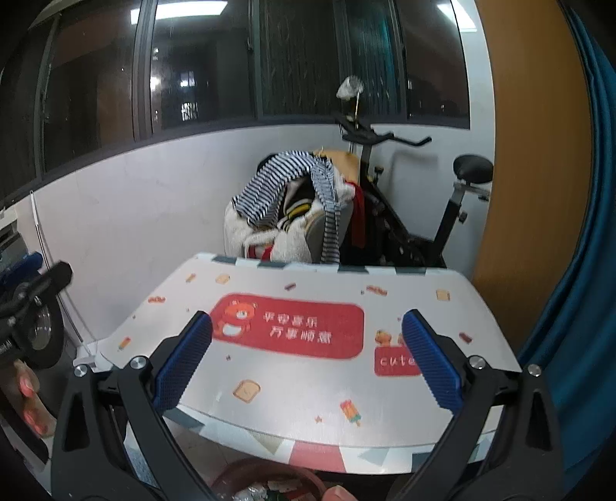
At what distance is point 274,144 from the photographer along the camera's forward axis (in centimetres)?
131.0

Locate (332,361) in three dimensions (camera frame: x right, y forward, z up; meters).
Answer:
(0.047, 0.418, -0.219)

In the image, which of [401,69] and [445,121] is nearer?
[445,121]

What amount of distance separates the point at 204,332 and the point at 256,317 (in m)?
0.467

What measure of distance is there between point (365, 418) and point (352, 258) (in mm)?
959

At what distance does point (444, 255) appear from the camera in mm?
1242

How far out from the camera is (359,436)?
10.57 inches

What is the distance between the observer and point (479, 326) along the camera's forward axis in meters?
0.431

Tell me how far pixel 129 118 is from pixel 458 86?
1833mm

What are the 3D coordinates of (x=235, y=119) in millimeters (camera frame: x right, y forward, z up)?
(-454, 1275, 798)

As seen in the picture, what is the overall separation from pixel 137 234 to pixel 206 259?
57.3cm

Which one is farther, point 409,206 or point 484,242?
point 409,206

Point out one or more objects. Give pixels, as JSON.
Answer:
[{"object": "trash", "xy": [254, 493]}, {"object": "brown bin", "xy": [269, 476]}]

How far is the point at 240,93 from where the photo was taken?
123.3 cm

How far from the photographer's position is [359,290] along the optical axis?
2.042 ft

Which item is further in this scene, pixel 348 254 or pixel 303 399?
pixel 348 254

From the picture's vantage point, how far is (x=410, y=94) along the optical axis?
120.8 cm

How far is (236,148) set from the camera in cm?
118.9
